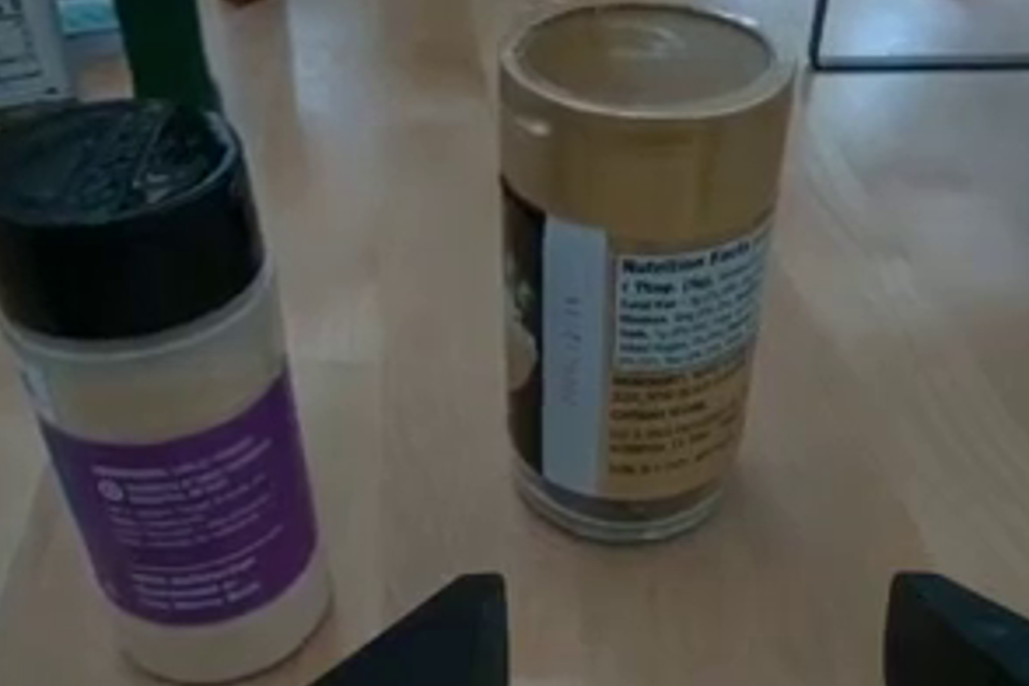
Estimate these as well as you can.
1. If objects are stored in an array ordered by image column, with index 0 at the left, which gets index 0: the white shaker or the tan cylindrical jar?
The white shaker
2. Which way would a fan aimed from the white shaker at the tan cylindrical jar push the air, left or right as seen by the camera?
Right
